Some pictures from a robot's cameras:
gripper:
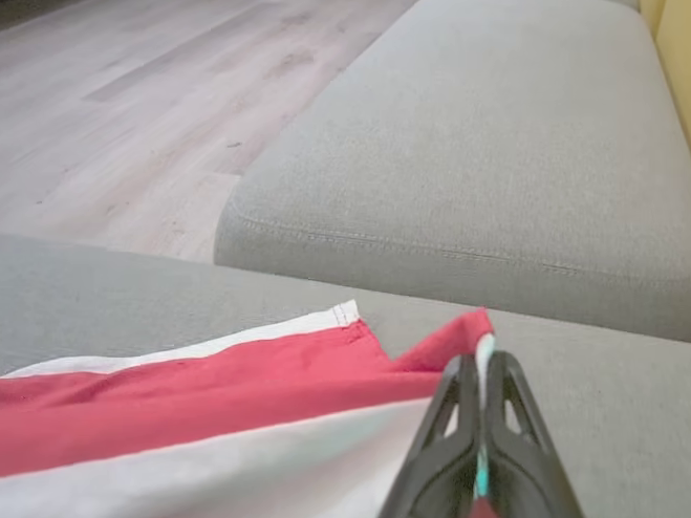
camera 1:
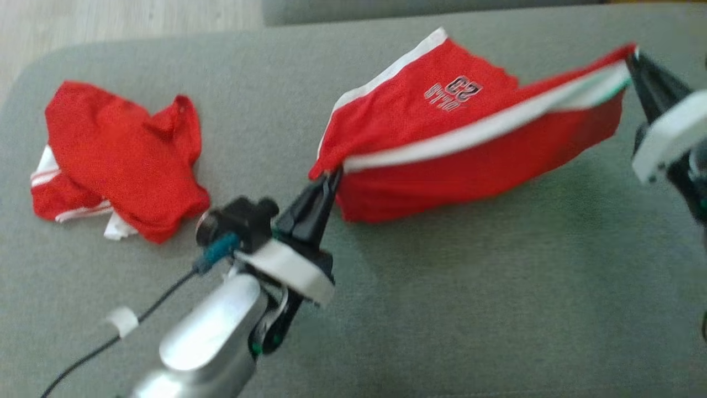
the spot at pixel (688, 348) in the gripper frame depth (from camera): 0.3 meters.
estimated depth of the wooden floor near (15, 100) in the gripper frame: 1.8 meters.
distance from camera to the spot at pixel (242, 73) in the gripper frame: 1.9 meters.
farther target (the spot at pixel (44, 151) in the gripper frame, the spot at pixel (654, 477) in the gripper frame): The spot at pixel (44, 151) in the gripper frame.
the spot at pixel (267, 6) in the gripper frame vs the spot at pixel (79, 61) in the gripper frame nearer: The spot at pixel (79, 61) in the gripper frame.
